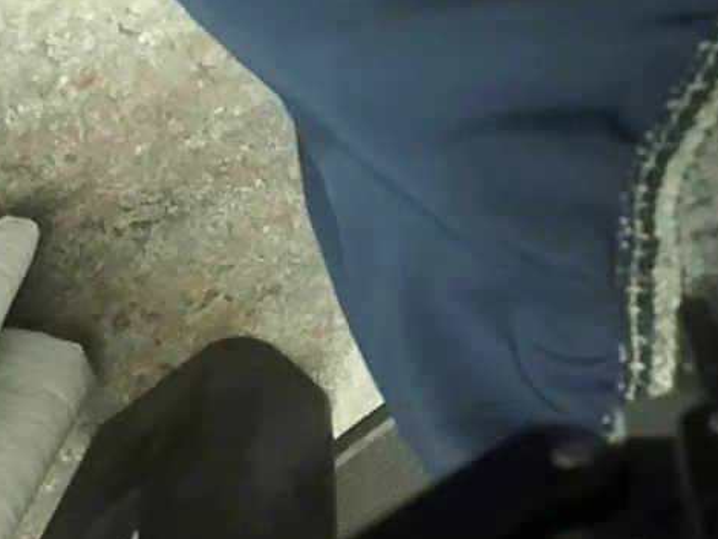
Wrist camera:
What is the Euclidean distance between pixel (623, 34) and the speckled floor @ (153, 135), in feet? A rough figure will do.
4 feet.

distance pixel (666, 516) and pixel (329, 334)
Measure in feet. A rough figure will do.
4 feet.

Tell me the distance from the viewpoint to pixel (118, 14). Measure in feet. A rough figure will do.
4 feet.

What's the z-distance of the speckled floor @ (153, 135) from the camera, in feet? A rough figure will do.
4 feet.

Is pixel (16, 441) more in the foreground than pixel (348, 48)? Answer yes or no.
No.

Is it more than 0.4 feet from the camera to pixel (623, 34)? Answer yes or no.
Yes.

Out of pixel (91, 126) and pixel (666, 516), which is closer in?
Pixel (666, 516).

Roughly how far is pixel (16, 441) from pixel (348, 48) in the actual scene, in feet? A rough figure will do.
3 feet.

